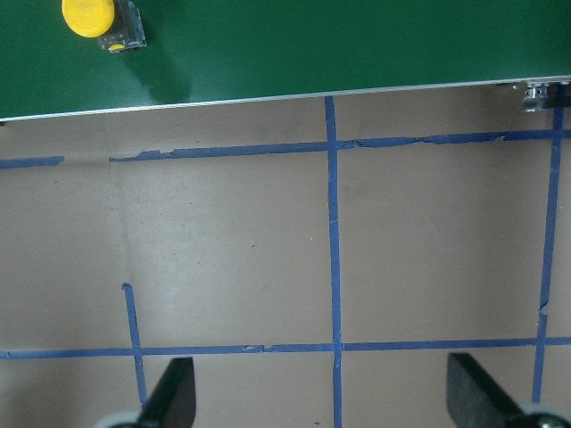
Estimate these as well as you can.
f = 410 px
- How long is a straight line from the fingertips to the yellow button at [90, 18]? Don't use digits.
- Three hundred thirteen millimetres.
